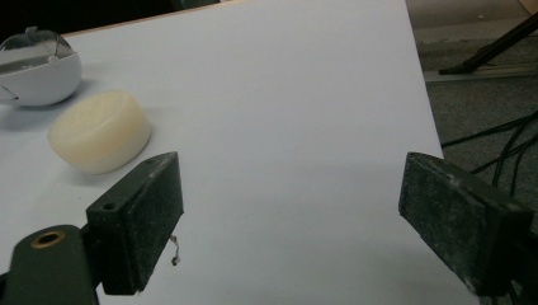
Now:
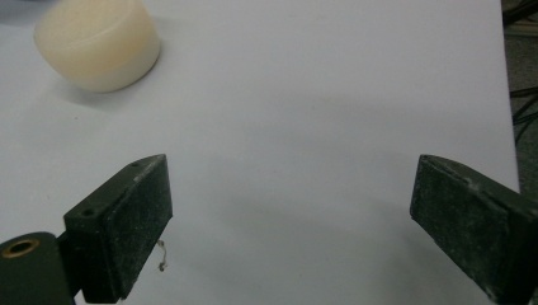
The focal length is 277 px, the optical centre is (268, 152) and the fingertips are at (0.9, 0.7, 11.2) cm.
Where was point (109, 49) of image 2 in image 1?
[108, 136]
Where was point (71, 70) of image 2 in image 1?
[77, 157]
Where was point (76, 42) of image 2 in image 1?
[81, 134]
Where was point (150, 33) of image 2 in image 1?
[142, 119]
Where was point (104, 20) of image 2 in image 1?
[104, 115]
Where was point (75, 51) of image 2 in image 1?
[80, 141]
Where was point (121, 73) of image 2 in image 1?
[117, 154]
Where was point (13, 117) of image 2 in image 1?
[24, 206]
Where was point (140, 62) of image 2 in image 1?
[133, 143]
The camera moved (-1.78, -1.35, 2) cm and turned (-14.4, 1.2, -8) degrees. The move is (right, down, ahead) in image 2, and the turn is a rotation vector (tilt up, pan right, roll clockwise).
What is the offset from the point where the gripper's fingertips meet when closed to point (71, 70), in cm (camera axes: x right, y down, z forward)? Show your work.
In image 1: (77, 157)
Lens distortion: small
Without the rotation = (77, 157) rotated by (14.4, -1.2, 8) degrees = (67, 57)
Disparity in y = 57 − 70 = -13 px
Pixels from centre = 57 − 152 = -95 px
Depth = (focal length × move down − pixels from centre × move ahead) ÷ disparity = (277 × (-1.35) − (-95) × 2) ÷ (-13) = (-373.95 − (-190)) ÷ (-13) = -183.95 ÷ (-13) = 14.1 cm
Right of the camera = (x − centre x) × depth ÷ focal length = (71 − 268) × 14.1 ÷ 277 = -10.0 cm
Down from the camera = (y − centre y) × depth ÷ focal length = (70 − 152) × 14.1 ÷ 277 = -4.2 cm
Offset = (right, down, depth) − fingertips = (-10.0, -4.2, 14.1) − (0.9, 0.7, 11.2) = (-10.9, -4.9, 2.9) cm
Would closing now pinch that exact spot? no
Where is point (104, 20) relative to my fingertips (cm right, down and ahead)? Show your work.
In image 1: (104, 115)
Lens distortion: small
Without the rotation = (104, 115) rotated by (14.4, -1.2, 8) degrees = (95, 13)
Disparity in x = 95 − 104 = -9 px, too small to triangulate
Depth ≈ 15.1 cm
Right of the camera = (x − centre x) × depth ÷ focal length = (104 − 268) × 15.1 ÷ 277 = -8.9 cm
Down from the camera = (y − centre y) × depth ÷ focal length = (20 − 152) × 15.1 ÷ 277 = -7.2 cm
Offset = (right, down, depth) − fingertips = (-8.9, -7.2, 15.1) − (0.9, 0.7, 11.2) = (-9.8, -7.9, 3.9) cm
Would closing now pinch that exact spot? no
